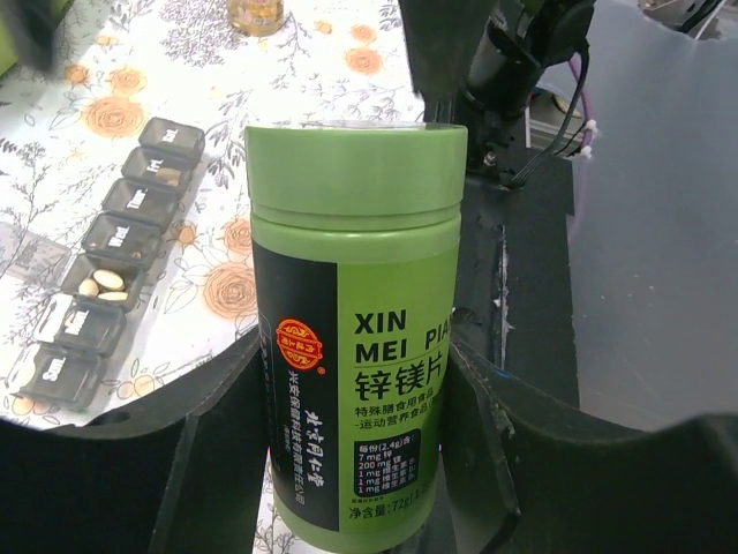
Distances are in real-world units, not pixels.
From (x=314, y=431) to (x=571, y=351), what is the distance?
269 millimetres

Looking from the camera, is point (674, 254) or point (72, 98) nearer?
point (72, 98)

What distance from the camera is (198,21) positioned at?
405mm

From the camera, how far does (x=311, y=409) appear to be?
0.334ft

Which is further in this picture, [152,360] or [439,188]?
[152,360]

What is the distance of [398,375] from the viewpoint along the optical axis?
0.098 m

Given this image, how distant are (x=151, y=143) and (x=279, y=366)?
0.263 meters

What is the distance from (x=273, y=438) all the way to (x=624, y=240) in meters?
0.366

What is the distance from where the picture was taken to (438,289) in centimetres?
9.7

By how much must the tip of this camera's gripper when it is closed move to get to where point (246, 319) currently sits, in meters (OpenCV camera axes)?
(-0.071, 0.006, 0.137)

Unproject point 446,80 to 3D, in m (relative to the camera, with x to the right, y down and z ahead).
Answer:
(0.022, -0.051, 0.114)

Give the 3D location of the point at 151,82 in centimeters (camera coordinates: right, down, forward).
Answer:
(-16.8, -16.0, 36.2)

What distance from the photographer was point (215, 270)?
29.8cm

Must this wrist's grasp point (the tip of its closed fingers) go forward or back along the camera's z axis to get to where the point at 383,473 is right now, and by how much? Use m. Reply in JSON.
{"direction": "back", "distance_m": 0.041}

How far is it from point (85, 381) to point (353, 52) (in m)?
0.356

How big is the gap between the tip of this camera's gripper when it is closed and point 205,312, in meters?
0.165

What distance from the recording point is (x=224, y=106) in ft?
1.195

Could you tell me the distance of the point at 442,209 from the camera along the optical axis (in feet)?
0.296

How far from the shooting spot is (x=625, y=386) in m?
0.316

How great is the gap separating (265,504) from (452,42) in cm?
23.4

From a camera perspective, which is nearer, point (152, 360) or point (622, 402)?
point (152, 360)

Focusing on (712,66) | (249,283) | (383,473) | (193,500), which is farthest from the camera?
(712,66)

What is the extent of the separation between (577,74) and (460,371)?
18.46 inches

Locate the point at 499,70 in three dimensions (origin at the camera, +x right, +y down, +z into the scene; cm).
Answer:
(11.5, -17.2, 36.9)

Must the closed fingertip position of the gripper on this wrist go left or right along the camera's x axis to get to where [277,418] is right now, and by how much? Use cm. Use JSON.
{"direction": "left", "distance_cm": 1.9}

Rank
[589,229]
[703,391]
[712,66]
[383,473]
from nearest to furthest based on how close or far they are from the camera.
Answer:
[383,473] → [703,391] → [589,229] → [712,66]

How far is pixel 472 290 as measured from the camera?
13.03 inches
